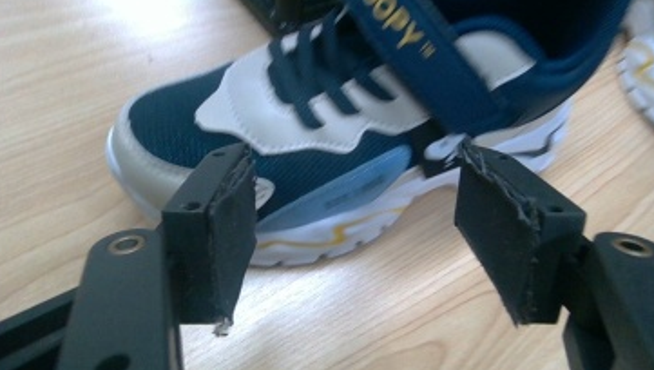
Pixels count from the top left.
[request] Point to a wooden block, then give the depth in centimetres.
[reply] I can't find the wooden block in this picture.
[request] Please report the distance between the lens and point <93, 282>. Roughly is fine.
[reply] 6 cm
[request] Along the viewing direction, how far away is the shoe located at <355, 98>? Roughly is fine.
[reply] 14 cm
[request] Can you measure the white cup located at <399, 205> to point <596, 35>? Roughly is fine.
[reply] The camera can't see the white cup from here.
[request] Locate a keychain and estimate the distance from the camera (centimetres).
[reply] I can't find the keychain in this picture.
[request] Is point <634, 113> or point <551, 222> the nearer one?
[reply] point <551, 222>
